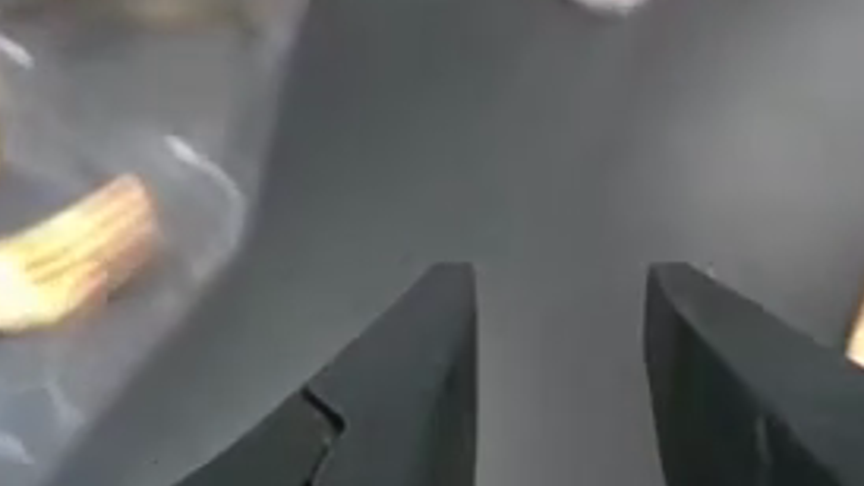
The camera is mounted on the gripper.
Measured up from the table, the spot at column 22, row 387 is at 0.0 cm.
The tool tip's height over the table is 20.5 cm.
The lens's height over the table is 30.0 cm.
